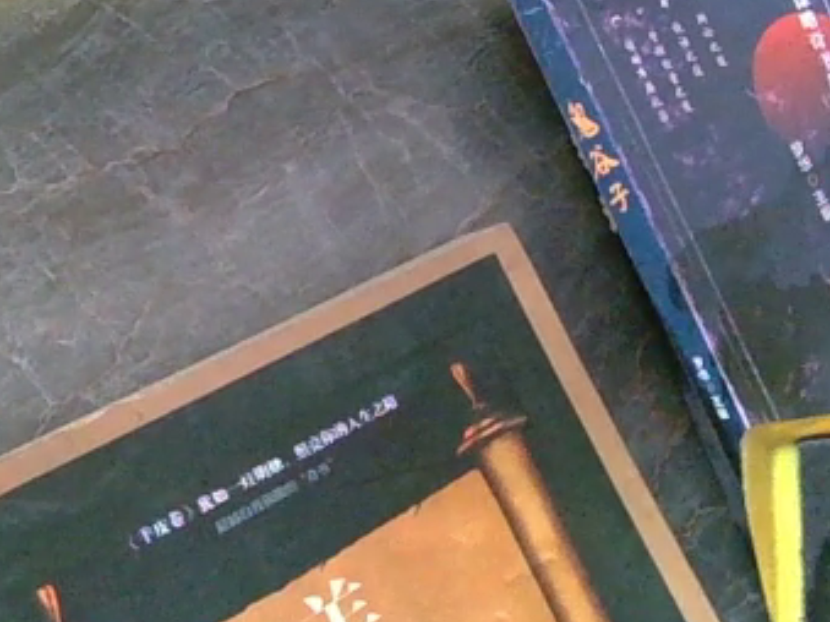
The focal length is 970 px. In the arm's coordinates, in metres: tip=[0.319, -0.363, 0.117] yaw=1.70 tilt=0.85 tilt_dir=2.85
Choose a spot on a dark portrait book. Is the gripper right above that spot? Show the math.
Dark portrait book: pixel (806, 77)
Spot straight below the gripper: (136, 559)
Error right in the picture ≈ 0.159 m
Error up in the picture ≈ 0.111 m
Picture right, in the arm's axes = (cos(yaw), sin(yaw)) = (cos(1.70), sin(1.70)) = (-0.129, 0.992)
Picture up, in the arm's axes = (-sin(yaw), cos(yaw)) = (-0.992, -0.129)
Move = error right × picture right + error up × picture up = 0.159 × (-0.129, 0.992) + 0.111 × (-0.992, -0.129) = (-0.131, 0.143) m
Goal = tip + move = (0.319, -0.363) + (-0.131, 0.143) = (0.188, -0.220) m
Length of the move = √((-0.131)² + 0.143²) = 0.194 m
Lined up (within 0.02 m)? 0.194 ≥ 0.02, so no
